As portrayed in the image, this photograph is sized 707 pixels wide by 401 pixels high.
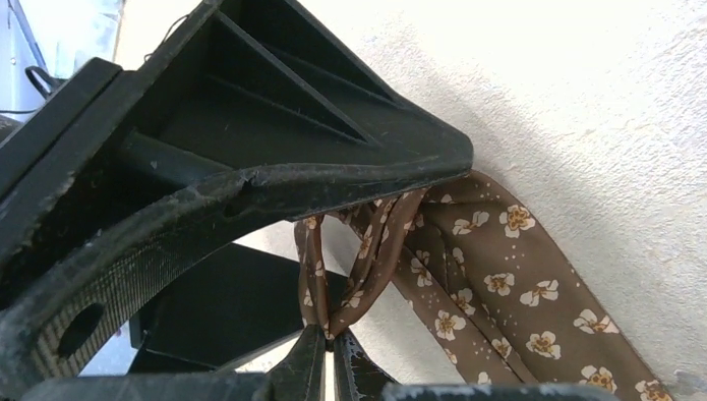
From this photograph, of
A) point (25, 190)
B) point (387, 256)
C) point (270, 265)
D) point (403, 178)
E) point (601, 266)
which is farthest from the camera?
point (270, 265)

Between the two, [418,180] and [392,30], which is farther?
[392,30]

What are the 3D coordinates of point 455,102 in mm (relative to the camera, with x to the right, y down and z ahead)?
(35, -34, 158)

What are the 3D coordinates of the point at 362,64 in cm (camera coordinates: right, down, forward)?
(0.2, -3.7, 12.3)

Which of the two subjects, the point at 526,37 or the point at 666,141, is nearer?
the point at 666,141

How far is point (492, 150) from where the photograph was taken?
0.494 ft

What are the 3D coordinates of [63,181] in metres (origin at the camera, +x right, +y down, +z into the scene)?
(-0.041, -0.003, 0.061)

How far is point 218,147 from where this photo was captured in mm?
95

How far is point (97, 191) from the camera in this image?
6.9 cm

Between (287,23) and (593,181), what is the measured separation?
9.7 centimetres

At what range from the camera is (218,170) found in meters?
0.079

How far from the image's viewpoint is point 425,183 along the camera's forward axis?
12.0 cm

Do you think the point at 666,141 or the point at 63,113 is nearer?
the point at 63,113

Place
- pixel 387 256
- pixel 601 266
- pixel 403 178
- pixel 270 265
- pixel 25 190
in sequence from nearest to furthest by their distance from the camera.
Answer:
pixel 25 190 → pixel 403 178 → pixel 601 266 → pixel 387 256 → pixel 270 265

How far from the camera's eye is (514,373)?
0.483ft

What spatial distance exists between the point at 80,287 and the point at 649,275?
0.448 ft

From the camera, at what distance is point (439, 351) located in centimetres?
17.8

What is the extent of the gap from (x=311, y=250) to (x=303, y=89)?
0.228ft

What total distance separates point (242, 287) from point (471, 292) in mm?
91

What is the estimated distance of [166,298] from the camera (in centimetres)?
16.7

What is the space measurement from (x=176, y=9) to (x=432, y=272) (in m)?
0.241

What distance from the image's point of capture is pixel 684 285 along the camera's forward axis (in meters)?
0.119

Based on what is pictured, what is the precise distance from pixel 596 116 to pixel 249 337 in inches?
5.52
